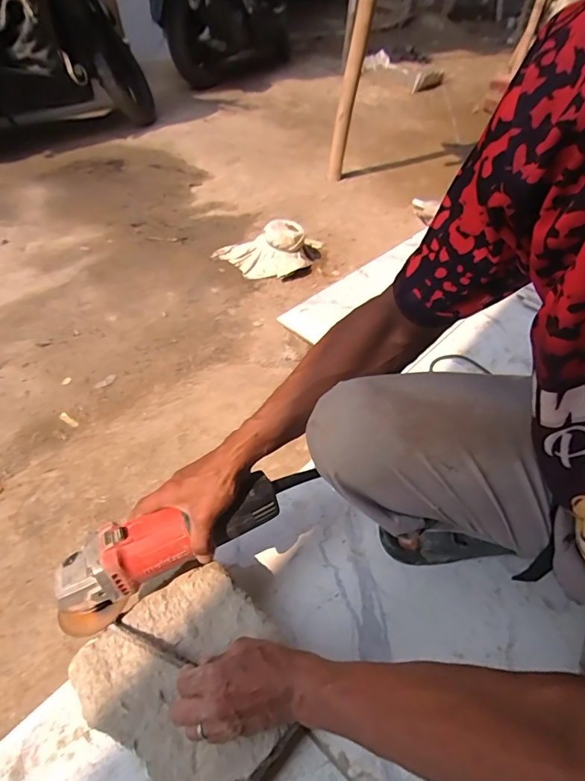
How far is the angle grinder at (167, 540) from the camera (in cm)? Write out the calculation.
Endpoints: (60, 629), (309, 465)
Physical size ≈ 32.9 cm
Apparent size = √((309 - 60)² + (629 - 465)²) = 298 px
Focal length ≈ 440 px
Depth = focal length · physical size / apparent size = 440 · 32.9 / 298 = 48.6 cm
